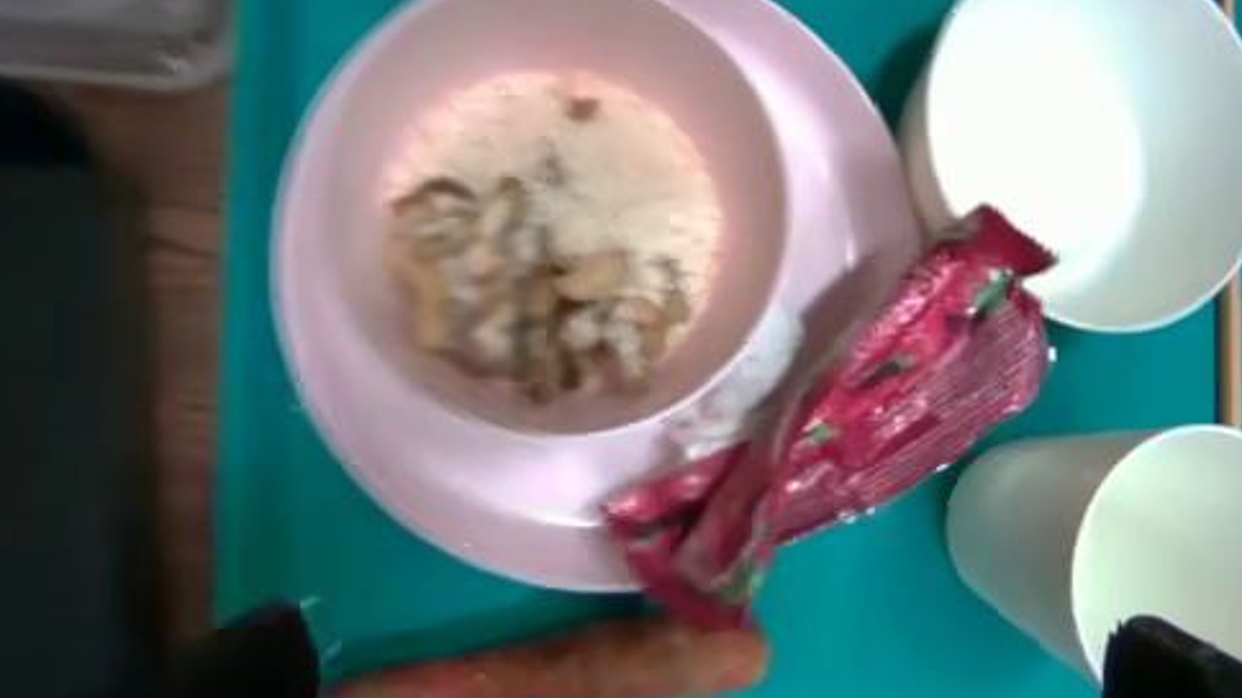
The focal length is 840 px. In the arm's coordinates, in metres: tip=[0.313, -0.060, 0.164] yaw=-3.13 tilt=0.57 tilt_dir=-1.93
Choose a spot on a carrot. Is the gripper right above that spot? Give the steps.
Carrot: at (635, 660)
Spot straight below the gripper: (591, 504)
Offset right in the picture ≈ 0.012 m
Offset up in the picture ≈ -0.043 m
Picture right, in the arm's axes = (cos(yaw), sin(yaw)) = (cos(-3.13), sin(-3.13)) = (-1.000, -0.012)
Picture up, in the arm's axes = (-sin(yaw), cos(yaw)) = (0.012, -1.000)
Move = offset right × picture right + offset up × picture up = 0.012 × (-1.000, -0.012) + (-0.043) × (0.012, -1.000) = (-0.013, 0.043) m
Target = tip + move = (0.313, -0.060) + (-0.013, 0.043) = (0.300, -0.017) m
Length of the move = √((-0.013)² + 0.043²) = 0.045 m
Lined up (within 0.02 m)? 0.045 ≥ 0.02, so no
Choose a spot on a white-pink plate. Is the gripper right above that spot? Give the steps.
White-pink plate: at (496, 493)
Spot straight below the gripper: (591, 504)
Offset right in the picture ≈ -0.027 m
Offset up in the picture ≈ 0.003 m
Picture right, in the arm's axes = (cos(yaw), sin(yaw)) = (cos(-3.13), sin(-3.13)) = (-1.000, -0.012)
Picture up, in the arm's axes = (-sin(yaw), cos(yaw)) = (0.012, -1.000)
Move = offset right × picture right + offset up × picture up = -0.027 × (-1.000, -0.012) + 0.003 × (0.012, -1.000) = (0.027, -0.003) m
Target = tip + move = (0.313, -0.060) + (0.027, -0.003) = (0.340, -0.063) m
Length of the move = √(0.027² + (-0.003)²) = 0.027 m
Lined up (within 0.02 m)? 0.027 ≥ 0.02, so no
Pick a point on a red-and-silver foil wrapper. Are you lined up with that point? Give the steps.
Red-and-silver foil wrapper: at (935, 375)
Spot straight below the gripper: (591, 504)
Offset right in the picture ≈ 0.081 m
Offset up in the picture ≈ 0.036 m
Picture right, in the arm's axes = (cos(yaw), sin(yaw)) = (cos(-3.13), sin(-3.13)) = (-1.000, -0.012)
Picture up, in the arm's axes = (-sin(yaw), cos(yaw)) = (0.012, -1.000)
Move = offset right × picture right + offset up × picture up = 0.081 × (-1.000, -0.012) + 0.036 × (0.012, -1.000) = (-0.081, -0.037) m
Target = tip + move = (0.313, -0.060) + (-0.081, -0.037) = (0.232, -0.097) m
Length of the move = √((-0.081)² + (-0.037)²) = 0.089 m
Lined up (within 0.02 m)? 0.089 ≥ 0.02, so no
